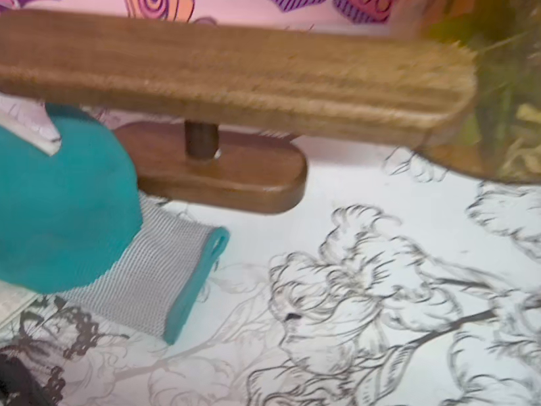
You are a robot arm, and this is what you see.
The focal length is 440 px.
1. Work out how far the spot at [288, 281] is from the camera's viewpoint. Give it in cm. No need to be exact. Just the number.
24
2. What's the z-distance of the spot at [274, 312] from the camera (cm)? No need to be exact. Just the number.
22
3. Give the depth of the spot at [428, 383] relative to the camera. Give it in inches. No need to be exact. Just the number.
8
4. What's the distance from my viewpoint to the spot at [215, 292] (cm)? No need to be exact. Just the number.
23
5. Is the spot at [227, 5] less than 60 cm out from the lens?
yes
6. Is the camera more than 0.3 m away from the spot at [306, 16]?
yes
